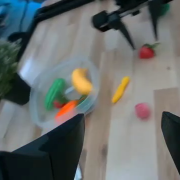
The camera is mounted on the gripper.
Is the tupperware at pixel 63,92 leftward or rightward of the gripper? left
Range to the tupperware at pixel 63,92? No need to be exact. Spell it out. forty-one centimetres
